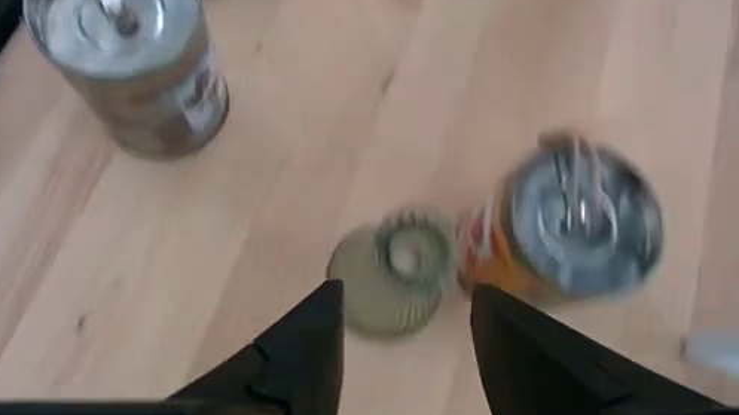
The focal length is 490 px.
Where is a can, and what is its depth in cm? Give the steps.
Location: (113, 15)
Edges: (61, 72), (207, 30)
Span in pixels = sqrt((207 - 61)^2 + (72 - 30)^2) = 152 px
Real span ≈ 6.5 cm
Depth = focal length * real span / span in pixels = 490 * 6.5 / 152 = 21.0 cm
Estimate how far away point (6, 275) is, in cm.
26.1
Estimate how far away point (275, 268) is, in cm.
28.1
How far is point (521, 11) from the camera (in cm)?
35.7
